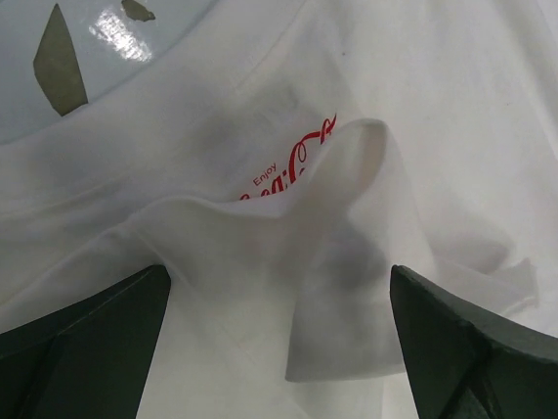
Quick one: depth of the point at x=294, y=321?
167 mm.

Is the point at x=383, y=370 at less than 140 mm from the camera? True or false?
False.

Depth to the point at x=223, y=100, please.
145 mm.

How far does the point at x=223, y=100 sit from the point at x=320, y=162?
45 mm.

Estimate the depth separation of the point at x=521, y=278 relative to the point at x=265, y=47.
86 mm.

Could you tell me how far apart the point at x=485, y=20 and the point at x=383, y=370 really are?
172 mm.

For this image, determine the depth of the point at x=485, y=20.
174 mm.

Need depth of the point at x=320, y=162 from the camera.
156 mm.

